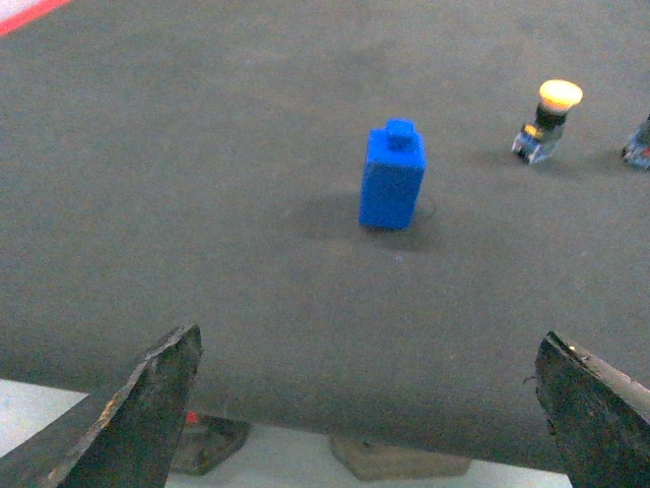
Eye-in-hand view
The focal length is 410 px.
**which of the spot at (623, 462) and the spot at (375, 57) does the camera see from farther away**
The spot at (375, 57)

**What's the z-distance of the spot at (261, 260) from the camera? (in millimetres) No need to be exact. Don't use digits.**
Three hundred thirty-four millimetres

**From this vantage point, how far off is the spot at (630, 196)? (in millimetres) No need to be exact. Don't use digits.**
Four hundred eighteen millimetres

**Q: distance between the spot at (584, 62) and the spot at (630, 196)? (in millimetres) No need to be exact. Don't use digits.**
Three hundred eighty-one millimetres

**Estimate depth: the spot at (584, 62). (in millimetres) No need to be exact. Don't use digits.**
Six hundred seventy-five millimetres

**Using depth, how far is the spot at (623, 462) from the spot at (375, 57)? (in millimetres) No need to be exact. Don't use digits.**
Six hundred fifty-eight millimetres

